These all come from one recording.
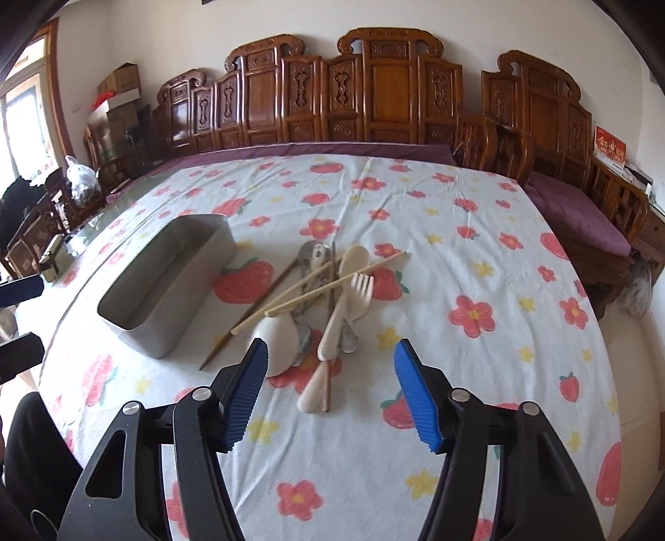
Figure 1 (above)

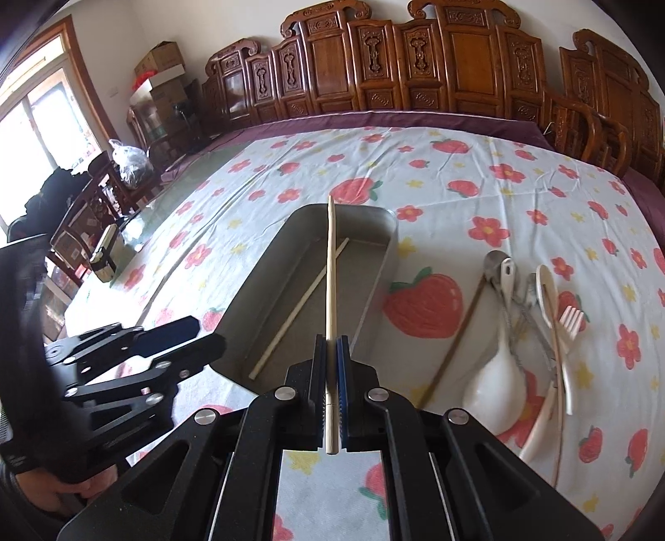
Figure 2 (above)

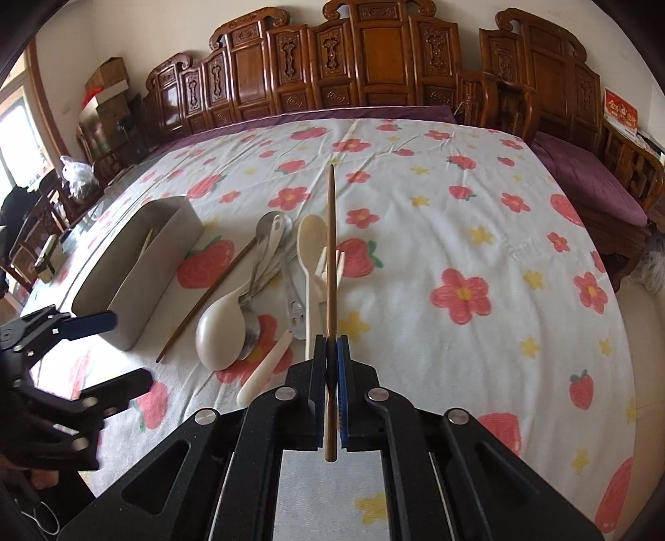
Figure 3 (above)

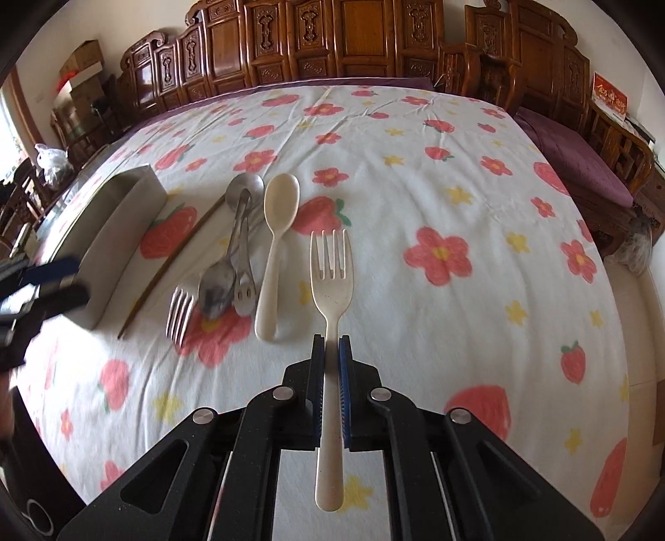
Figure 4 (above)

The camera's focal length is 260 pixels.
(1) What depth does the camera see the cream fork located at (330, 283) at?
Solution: Roughly 147 millimetres
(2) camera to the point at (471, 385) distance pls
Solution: Roughly 131 millimetres
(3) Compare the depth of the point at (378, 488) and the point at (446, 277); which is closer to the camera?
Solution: The point at (378, 488)
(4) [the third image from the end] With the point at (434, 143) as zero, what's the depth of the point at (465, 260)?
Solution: Roughly -189 millimetres
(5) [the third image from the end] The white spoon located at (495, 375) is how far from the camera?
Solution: Roughly 153 millimetres
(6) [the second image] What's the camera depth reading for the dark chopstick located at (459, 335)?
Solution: Roughly 206 millimetres
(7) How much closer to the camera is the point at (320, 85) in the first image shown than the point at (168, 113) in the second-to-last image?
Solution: 216 millimetres
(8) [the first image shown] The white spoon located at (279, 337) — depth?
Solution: Roughly 217 millimetres
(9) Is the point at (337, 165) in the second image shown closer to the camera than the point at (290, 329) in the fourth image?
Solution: No
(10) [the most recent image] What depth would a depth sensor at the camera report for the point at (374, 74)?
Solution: Roughly 843 millimetres
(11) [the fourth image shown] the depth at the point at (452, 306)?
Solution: Roughly 162 millimetres
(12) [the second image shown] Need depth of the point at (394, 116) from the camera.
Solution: Roughly 906 millimetres
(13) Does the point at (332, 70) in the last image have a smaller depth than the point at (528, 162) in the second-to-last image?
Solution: No
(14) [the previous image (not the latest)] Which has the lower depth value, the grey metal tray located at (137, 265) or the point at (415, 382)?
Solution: The point at (415, 382)
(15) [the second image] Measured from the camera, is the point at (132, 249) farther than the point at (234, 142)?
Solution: No
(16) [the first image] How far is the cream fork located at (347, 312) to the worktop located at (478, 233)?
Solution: Roughly 252 millimetres
